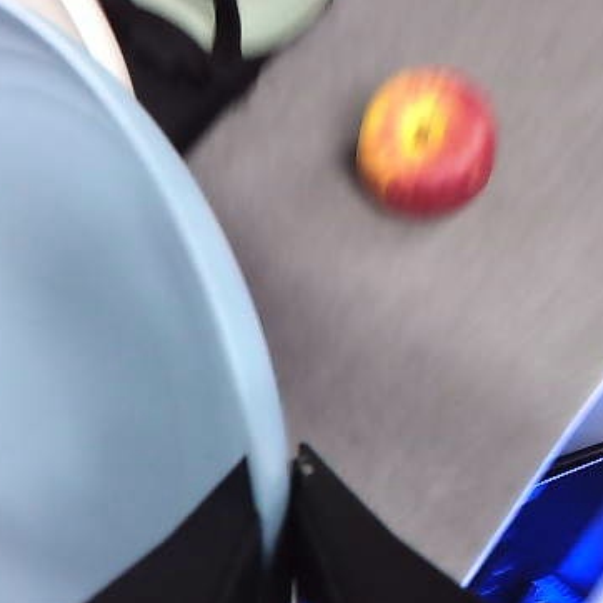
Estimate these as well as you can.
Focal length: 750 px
[request] Tell me the x, y and z of the apple as seen from the camera, in m, with x right, y down, z forward.
[reply] (0.076, -0.091, 0.399)
